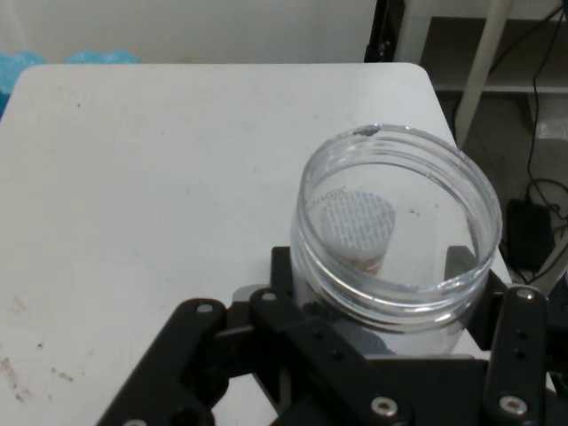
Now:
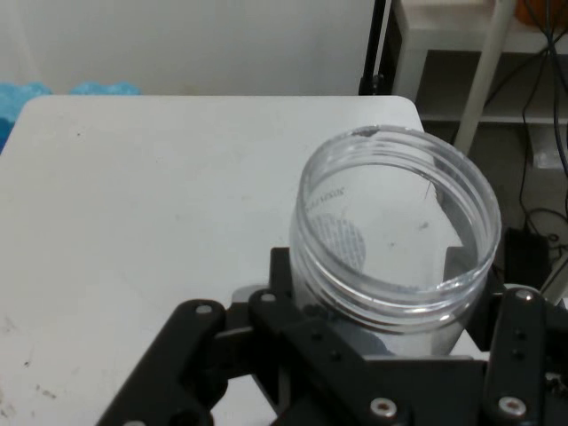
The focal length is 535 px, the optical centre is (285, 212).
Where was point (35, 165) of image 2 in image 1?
[34, 139]
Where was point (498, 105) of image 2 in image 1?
[504, 74]
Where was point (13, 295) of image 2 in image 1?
[21, 274]
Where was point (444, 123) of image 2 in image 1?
[446, 92]
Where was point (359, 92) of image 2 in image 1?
[365, 59]
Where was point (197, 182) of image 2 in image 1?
[205, 155]
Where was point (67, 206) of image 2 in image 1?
[71, 181]
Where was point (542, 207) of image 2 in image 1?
[543, 177]
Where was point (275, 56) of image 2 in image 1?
[275, 23]
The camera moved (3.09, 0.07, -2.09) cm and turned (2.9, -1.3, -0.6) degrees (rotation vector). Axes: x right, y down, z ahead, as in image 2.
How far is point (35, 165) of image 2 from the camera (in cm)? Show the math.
In image 1: (34, 139)
Lens distortion: small
With the camera's turn undone = (34, 139) rotated by (-2.9, 1.3, 0.6) degrees = (51, 165)
Disparity in x = 51 − 35 = 16 px
Pixels from centre = 51 − 285 = -234 px
Depth = (focal length × move right − pixels from centre × move ahead) ÷ disparity = (535 × 3.09 − (-234) × (-2.09)) ÷ 16 = (1653.15 − 489.06) ÷ 16 = 1164.09 ÷ 16 = 72.8 cm
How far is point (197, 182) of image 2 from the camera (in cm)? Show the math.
In image 1: (205, 155)
Lens distortion: small
With the camera's turn undone = (205, 155) rotated by (-2.9, 1.3, 0.6) degrees = (218, 182)
Disparity in x = 218 − 197 = 21 px
Pixels from centre = 218 − 285 = -67 px
Depth = (focal length × move right − pixels from centre × move ahead) ÷ disparity = (535 × 3.09 − (-67) × (-2.09)) ÷ 21 = (1653.15 − 140.03) ÷ 21 = 1513.12 ÷ 21 = 72.1 cm
